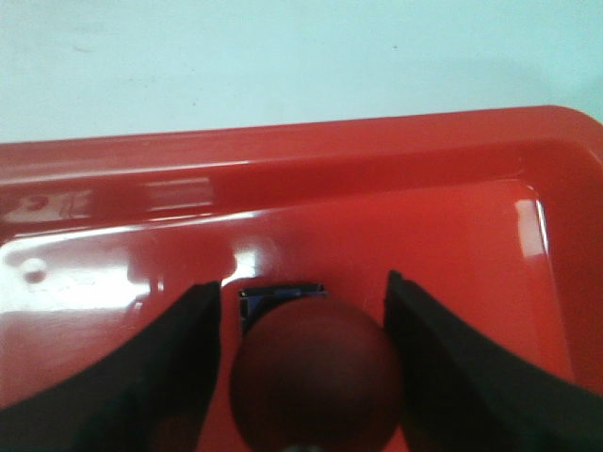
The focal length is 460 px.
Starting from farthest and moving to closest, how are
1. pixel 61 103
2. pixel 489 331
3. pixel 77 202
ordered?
pixel 489 331, pixel 61 103, pixel 77 202

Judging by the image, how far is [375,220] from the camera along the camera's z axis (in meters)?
0.196

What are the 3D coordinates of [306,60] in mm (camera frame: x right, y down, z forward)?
(2, -62, 199)

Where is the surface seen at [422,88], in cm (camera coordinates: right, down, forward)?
(5.4, -5.2, 20.9)

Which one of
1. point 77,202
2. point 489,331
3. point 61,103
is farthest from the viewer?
point 489,331

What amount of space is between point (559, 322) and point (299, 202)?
0.413ft

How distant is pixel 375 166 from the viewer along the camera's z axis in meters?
0.173

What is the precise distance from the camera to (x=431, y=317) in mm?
95

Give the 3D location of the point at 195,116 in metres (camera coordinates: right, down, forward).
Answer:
(-0.043, -0.035, 0.185)

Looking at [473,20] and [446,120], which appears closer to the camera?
[446,120]

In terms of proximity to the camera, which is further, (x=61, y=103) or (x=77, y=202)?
(x=61, y=103)

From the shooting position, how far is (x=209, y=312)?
106 mm

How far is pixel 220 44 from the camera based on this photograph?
0.631 feet

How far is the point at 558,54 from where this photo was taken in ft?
0.746

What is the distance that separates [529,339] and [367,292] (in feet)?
0.250

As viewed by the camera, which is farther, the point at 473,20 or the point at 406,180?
the point at 473,20

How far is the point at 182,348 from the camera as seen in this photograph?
0.089 m

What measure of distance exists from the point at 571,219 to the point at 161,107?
176 millimetres

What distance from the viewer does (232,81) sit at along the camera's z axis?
0.626 ft

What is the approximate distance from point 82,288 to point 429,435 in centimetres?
12.8

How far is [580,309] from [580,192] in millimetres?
49

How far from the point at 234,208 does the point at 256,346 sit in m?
0.084

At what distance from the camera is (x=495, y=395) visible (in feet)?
0.229
